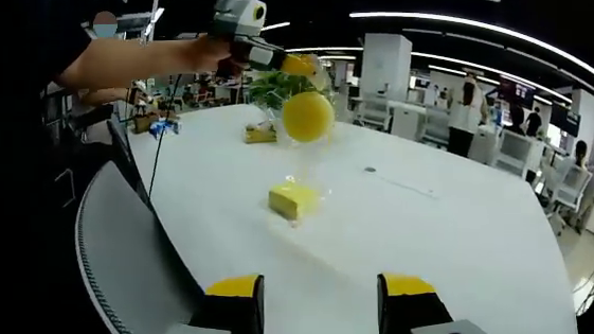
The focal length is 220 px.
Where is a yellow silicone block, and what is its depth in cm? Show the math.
Pixel: (292, 199)
Edges: (269, 194), (313, 207)
Apparent size = sqrt((313 - 269)**2 + (207 - 194)**2) = 46 px
Real size ~ 9.7 cm
Depth = focal length * real size / apparent size = 220 * 9.7 / 46 = 46.4 cm
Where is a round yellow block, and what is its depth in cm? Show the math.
Pixel: (307, 111)
Edges: (283, 117), (334, 117)
Apparent size = 334 - 283 = 51 px
Real size ~ 7.6 cm
Depth = focal length * real size / apparent size = 220 * 7.6 / 51 = 32.8 cm
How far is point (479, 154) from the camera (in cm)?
244.6
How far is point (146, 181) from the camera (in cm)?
52.7
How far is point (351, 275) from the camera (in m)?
0.33
